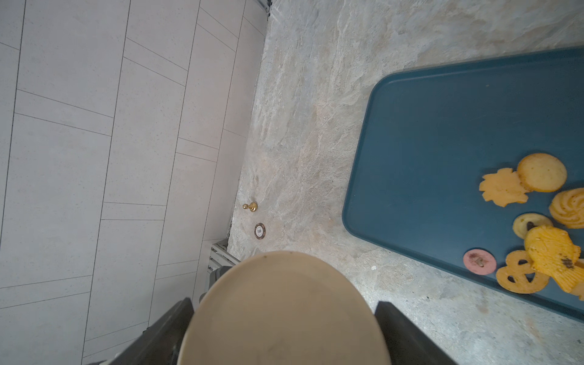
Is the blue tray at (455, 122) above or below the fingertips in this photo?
above
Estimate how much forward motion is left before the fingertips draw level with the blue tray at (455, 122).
approximately 248 mm
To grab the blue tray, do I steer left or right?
right
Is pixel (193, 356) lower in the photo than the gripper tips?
yes
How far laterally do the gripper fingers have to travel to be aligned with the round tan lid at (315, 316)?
12 mm right
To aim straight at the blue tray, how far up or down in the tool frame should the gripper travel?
42 mm up
